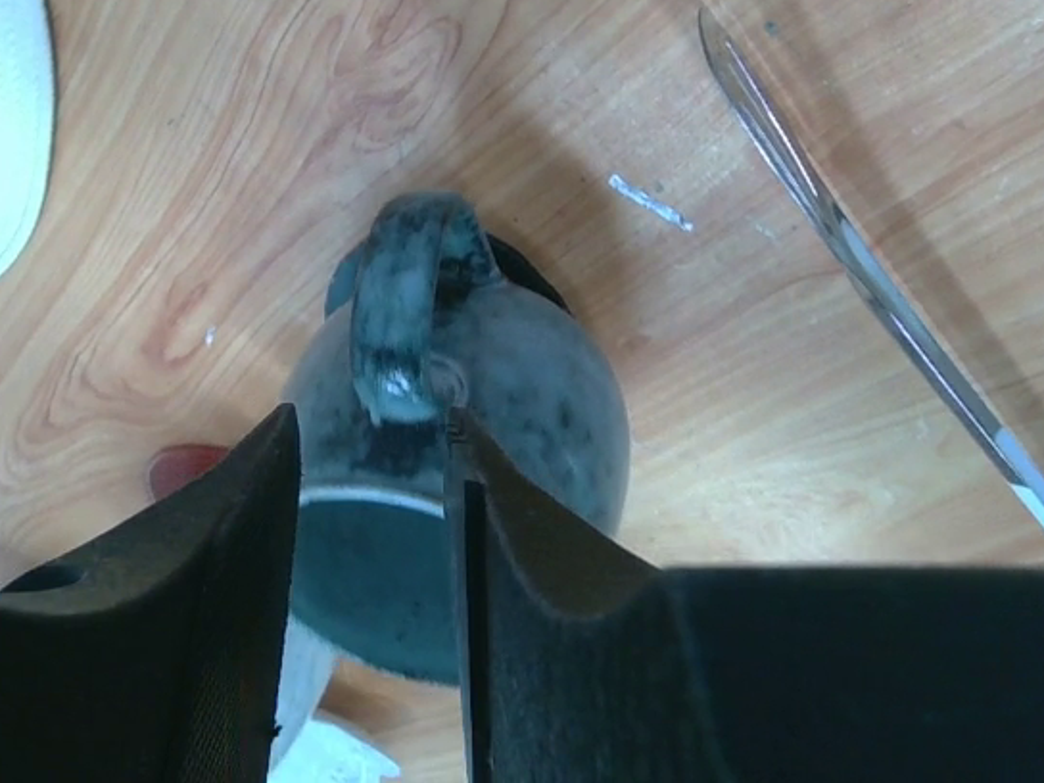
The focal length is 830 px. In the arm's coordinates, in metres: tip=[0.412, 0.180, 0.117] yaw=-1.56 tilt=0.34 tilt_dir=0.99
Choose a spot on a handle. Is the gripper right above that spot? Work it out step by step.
Handle: at (425, 258)
Where the gripper would land: (405, 362)
Error right in the picture ≈ 0.000 m
Error up in the picture ≈ 0.015 m
Picture right, in the arm's axes = (cos(yaw), sin(yaw)) = (cos(-1.56), sin(-1.56)) = (0.011, -1.000)
Picture up, in the arm's axes = (-sin(yaw), cos(yaw)) = (1.000, 0.011)
Move = error right * picture right + error up * picture up = 0.000 * (0.011, -1.000) + 0.015 * (1.000, 0.011) = (0.015, 0.000) m
New position = tip + move = (0.412, 0.180) + (0.015, 0.000) = (0.427, 0.180) m
Distance to move = sqrt(0.015^2 + 0.000^2) = 0.015 m
Lined up (within 0.02 m)? 0.015 < 0.02, so yes
